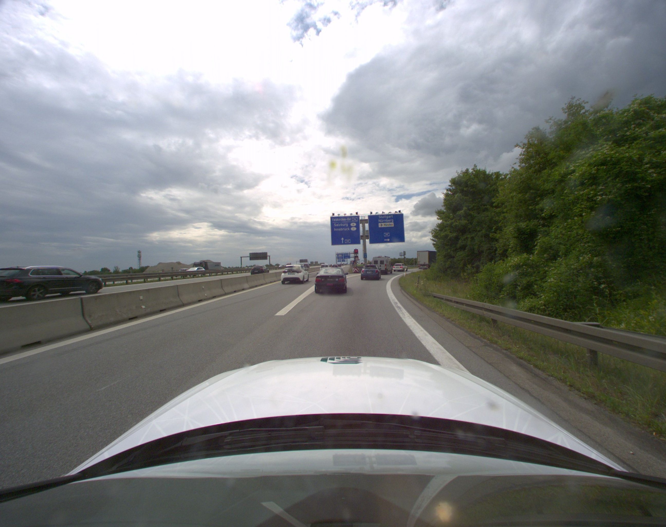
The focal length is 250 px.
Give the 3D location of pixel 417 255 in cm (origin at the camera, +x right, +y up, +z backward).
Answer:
(1749, 147, -5427)

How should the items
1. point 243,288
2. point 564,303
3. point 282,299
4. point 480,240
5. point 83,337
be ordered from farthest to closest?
point 480,240, point 243,288, point 282,299, point 564,303, point 83,337

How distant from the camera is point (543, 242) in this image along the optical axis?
9.71m

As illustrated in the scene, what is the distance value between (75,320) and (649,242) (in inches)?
541

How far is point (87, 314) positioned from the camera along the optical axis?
6.16m

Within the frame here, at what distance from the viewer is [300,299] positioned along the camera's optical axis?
1073cm

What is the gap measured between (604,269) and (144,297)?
13858 mm

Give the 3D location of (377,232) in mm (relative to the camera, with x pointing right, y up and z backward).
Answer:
(7805, 5757, -48788)

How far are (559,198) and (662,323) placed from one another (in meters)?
4.14

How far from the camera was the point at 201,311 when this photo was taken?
8.46 m

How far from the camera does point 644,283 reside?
630 cm

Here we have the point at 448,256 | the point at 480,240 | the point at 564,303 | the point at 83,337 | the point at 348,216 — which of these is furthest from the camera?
the point at 348,216

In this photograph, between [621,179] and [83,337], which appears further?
[621,179]

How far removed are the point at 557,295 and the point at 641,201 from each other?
3.77 meters

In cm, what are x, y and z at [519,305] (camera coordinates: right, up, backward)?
(552, -129, -757)

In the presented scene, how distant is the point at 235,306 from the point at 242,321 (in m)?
2.75

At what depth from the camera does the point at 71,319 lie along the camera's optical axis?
5.79 meters

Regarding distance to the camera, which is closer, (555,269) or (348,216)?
(555,269)

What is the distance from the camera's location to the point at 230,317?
290 inches

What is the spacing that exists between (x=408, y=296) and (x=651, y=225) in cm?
728

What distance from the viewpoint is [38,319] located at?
5170mm

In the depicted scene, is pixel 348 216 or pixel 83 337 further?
pixel 348 216

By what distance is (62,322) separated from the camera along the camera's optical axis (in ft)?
18.3
